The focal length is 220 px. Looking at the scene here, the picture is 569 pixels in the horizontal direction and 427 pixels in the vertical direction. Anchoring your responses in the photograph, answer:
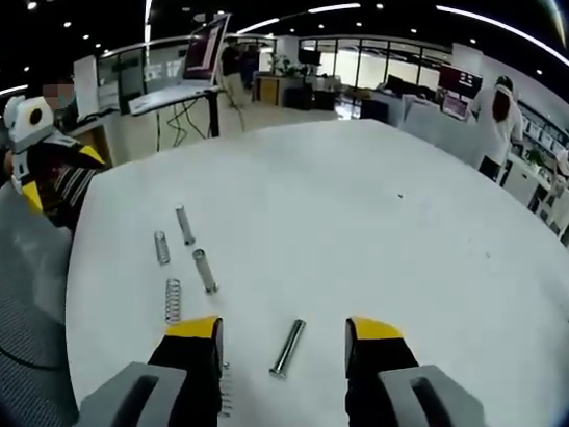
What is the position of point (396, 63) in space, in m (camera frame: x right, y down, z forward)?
(2.632, -3.536, 3.769)

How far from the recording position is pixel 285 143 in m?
0.597

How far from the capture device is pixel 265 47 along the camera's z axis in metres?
4.567

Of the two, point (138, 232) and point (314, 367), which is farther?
point (138, 232)

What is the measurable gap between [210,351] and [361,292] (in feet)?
0.646

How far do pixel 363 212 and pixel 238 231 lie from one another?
20.2 centimetres

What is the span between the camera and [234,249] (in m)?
0.273

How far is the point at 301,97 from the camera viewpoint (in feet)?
13.673

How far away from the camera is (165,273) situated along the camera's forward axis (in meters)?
0.233

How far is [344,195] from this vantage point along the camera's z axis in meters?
0.391

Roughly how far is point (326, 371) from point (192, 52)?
3.195 feet

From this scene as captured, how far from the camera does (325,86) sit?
14.130 feet

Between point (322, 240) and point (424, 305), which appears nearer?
point (424, 305)

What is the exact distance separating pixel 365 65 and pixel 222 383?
5924 millimetres

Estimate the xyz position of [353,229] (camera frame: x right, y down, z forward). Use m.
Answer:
(0.101, 0.023, 0.315)

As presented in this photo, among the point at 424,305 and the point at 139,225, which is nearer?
the point at 424,305

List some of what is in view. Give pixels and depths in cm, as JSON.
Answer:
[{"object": "fallen pin", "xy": [287, 349], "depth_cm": 16.9}]

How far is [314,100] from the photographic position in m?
4.264
